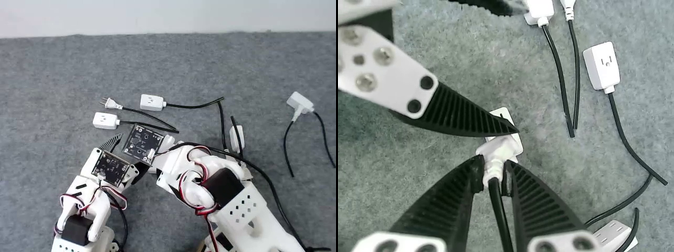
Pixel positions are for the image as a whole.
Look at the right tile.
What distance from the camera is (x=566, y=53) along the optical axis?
11.06 inches

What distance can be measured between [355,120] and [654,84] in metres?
0.347

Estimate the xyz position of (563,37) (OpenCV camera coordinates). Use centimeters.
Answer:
(6.3, -10.6, 28.2)

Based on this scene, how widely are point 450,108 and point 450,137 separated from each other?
9.9 cm

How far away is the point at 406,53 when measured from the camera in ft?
0.765

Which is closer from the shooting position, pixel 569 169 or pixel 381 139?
pixel 381 139

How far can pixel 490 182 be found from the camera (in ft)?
0.407

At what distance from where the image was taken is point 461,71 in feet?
0.806

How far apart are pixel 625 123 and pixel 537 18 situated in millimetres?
163

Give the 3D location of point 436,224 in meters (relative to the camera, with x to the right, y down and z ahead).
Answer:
(-0.026, 0.034, 0.083)

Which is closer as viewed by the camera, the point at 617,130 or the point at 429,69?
the point at 429,69

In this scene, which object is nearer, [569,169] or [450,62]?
[450,62]

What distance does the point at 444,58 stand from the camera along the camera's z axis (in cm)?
24.3

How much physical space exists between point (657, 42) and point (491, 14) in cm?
22.7

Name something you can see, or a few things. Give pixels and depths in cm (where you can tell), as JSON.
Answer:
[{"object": "white two-prong plug", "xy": [493, 151], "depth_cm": 14.4}, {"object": "small white outlet socket", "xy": [516, 144]}]

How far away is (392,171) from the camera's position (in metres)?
0.221

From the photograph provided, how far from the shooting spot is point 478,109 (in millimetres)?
149

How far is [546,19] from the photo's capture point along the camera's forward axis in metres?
0.256
